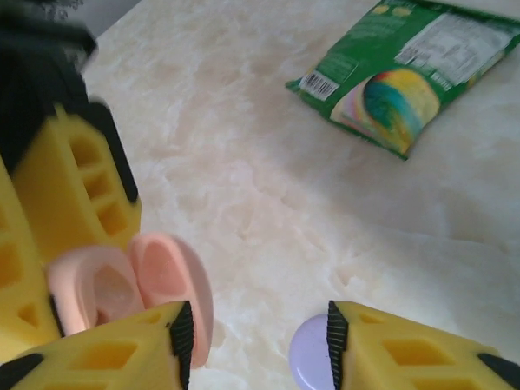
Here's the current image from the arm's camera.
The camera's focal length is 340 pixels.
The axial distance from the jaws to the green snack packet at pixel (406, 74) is 20.7 centimeters.
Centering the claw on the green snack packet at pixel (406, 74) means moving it 11.5 centimeters to the right and 3.8 centimeters up.
